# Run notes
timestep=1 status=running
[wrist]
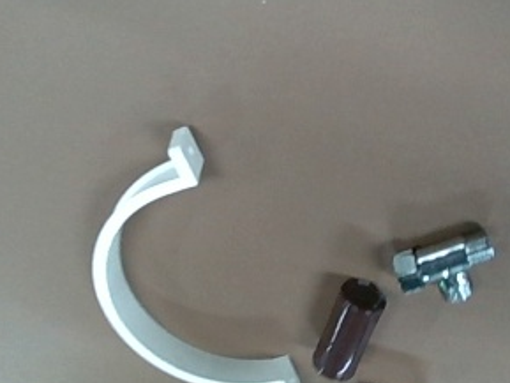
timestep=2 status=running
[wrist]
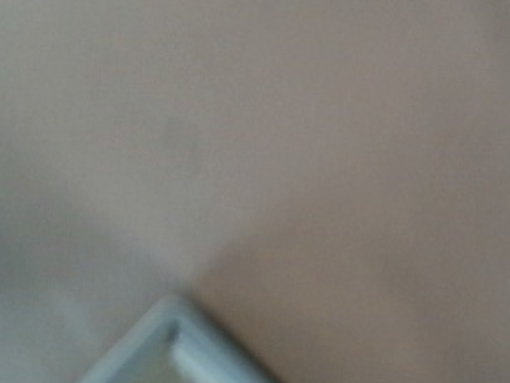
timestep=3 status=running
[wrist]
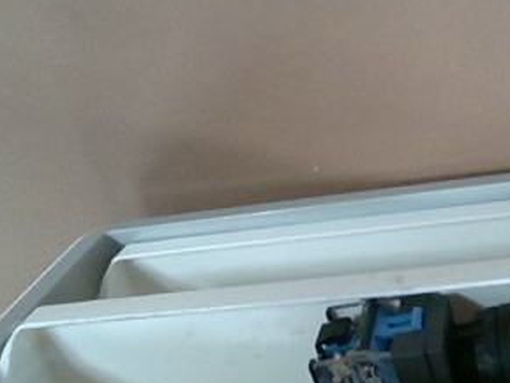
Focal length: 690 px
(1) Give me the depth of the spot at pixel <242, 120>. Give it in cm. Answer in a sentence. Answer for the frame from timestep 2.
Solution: Its depth is about 32.7 cm.
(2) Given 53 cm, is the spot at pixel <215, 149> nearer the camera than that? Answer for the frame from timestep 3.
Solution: Yes.
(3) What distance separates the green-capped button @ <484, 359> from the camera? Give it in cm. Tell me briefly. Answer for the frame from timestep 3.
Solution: Maybe 17.8 cm.
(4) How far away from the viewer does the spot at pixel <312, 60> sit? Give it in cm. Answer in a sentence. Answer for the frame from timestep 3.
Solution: It's roughly 27.5 cm from the lens.
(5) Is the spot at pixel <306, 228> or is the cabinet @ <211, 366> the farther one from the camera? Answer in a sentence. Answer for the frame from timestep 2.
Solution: The cabinet @ <211, 366> is farther.
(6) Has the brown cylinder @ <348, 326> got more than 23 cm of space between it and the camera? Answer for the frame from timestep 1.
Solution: Yes.
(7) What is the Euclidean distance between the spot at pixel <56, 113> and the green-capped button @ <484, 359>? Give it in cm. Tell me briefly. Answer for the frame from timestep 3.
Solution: Straight line: 21.8 cm.
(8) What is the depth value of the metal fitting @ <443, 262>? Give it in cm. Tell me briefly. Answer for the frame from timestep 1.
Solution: About 38.4 cm from the camera.
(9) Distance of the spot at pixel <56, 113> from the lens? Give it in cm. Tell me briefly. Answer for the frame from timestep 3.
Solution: Close to 31.7 cm.
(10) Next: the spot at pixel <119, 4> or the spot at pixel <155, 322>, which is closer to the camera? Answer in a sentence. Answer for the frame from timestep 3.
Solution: The spot at pixel <155, 322> is nearer.
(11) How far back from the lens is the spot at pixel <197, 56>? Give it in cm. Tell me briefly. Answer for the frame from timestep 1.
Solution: Roughly 36.5 cm from the viewpoint.
